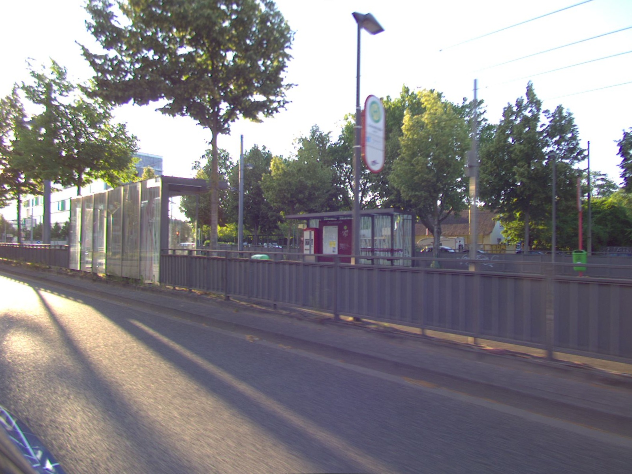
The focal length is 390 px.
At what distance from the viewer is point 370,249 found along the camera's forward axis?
803 inches

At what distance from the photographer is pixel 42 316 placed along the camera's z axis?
26.4 feet

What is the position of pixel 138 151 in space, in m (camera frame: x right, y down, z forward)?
(-7.47, -3.48, 16.89)

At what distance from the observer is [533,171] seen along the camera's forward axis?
23.2 meters

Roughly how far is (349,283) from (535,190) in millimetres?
23000

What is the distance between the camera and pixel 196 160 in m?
62.3

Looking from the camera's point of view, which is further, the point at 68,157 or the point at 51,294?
the point at 68,157

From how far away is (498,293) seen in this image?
418 centimetres

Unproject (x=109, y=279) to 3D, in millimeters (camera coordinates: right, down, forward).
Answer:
(-6170, 1244, 12076)

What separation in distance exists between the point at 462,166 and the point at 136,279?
41.9ft

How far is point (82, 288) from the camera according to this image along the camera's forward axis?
1155 cm

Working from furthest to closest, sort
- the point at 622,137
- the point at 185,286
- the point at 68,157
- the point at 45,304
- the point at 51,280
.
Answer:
the point at 622,137 → the point at 68,157 → the point at 51,280 → the point at 45,304 → the point at 185,286

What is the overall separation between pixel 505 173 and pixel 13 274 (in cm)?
2958

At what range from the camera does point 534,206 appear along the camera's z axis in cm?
2631

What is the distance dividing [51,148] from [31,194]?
8.74m

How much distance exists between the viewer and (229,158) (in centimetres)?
6499

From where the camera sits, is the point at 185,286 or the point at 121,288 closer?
the point at 185,286

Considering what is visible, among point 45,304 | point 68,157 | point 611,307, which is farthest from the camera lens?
point 68,157

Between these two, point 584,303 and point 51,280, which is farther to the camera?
point 51,280

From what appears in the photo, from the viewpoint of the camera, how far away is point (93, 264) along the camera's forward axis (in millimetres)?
12963

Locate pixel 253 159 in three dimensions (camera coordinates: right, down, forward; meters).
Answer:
(-7.20, -8.71, 45.92)

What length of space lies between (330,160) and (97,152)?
28.0m

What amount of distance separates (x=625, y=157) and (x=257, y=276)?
23.1m
